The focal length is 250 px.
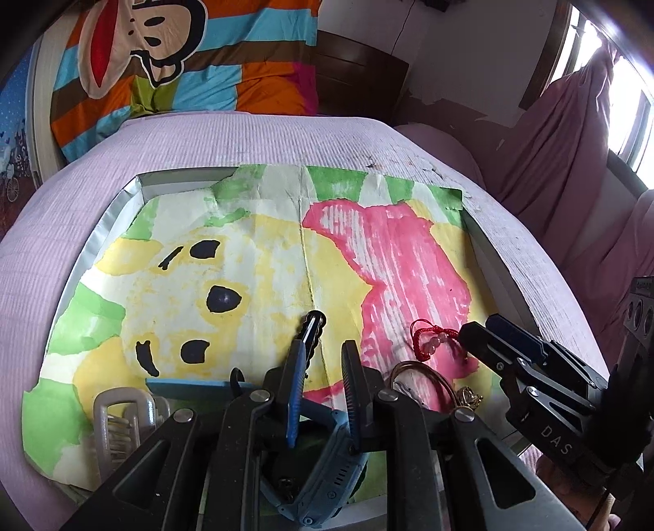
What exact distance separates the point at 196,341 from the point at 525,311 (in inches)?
10.45

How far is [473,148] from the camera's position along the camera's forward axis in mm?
872

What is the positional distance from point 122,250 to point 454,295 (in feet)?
0.921

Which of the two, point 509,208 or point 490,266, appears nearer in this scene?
point 490,266

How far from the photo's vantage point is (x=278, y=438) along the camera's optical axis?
63 mm

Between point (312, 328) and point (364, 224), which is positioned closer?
point (312, 328)

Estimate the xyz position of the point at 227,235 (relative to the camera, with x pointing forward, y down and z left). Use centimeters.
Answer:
(18.3, -3.9, 7.4)

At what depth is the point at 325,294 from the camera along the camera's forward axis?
174 mm

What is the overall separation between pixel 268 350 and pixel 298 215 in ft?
0.386

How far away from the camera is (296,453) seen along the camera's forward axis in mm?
107

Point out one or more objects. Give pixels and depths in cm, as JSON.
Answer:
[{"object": "black hair clip", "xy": [312, 329], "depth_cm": 15.4}, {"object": "painted paper-lined tray", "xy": [497, 261], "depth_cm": 21.1}]

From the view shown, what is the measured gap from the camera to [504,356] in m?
0.116

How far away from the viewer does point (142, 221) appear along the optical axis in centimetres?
16.8

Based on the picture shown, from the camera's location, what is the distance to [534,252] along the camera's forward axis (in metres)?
0.286

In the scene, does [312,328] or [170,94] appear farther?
[170,94]

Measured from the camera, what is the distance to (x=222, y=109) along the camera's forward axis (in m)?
0.756

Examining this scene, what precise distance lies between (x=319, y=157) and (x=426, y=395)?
0.896ft

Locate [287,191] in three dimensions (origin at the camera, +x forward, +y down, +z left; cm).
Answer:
(20.6, -8.1, 3.1)
